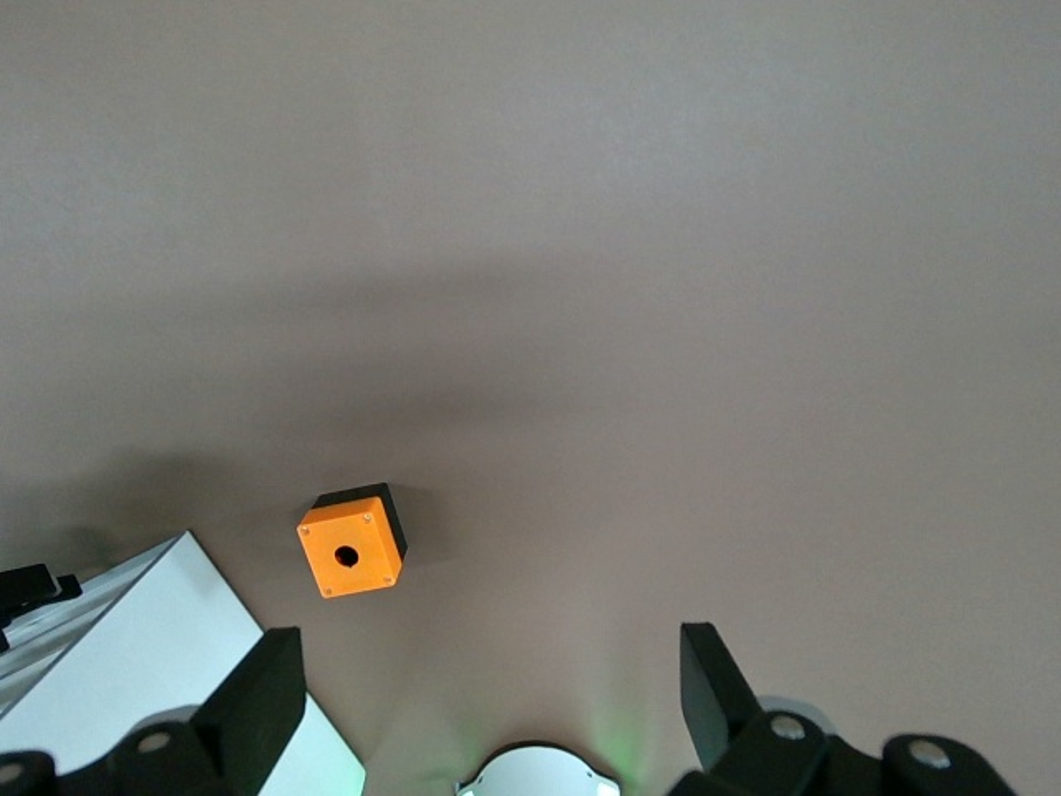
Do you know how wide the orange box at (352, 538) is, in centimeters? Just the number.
9.0

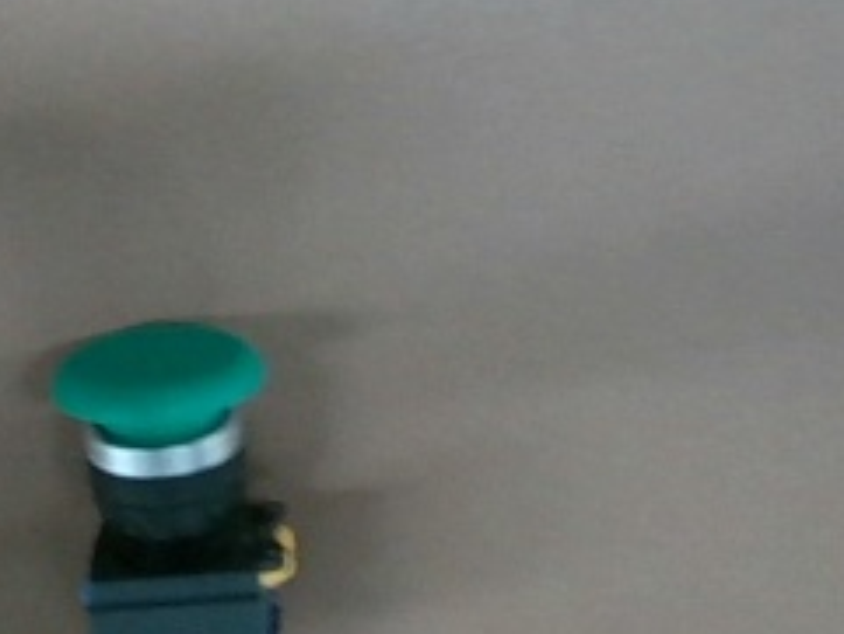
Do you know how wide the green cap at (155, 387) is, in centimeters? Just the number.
3.7

